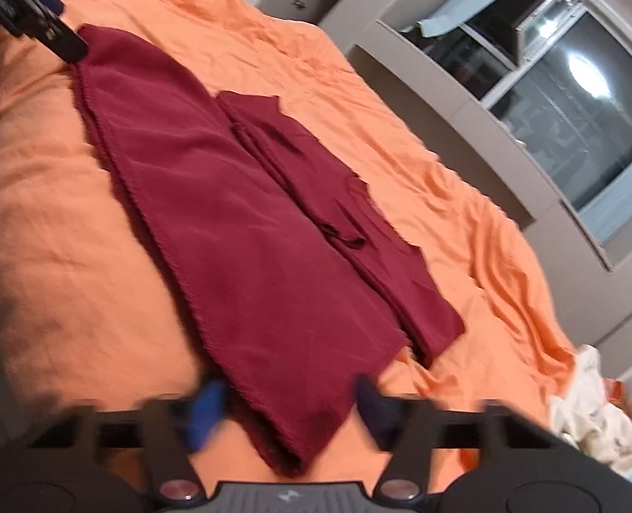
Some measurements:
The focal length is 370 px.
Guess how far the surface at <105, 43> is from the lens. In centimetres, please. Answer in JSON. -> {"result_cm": 21.8}
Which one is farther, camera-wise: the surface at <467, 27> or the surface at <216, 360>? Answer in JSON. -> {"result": "surface at <467, 27>"}
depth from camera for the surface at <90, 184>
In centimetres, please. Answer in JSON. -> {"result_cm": 15.6}
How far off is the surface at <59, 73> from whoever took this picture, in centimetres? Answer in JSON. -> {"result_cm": 20.4}
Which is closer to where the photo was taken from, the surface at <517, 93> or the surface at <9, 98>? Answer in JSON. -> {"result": "surface at <9, 98>"}
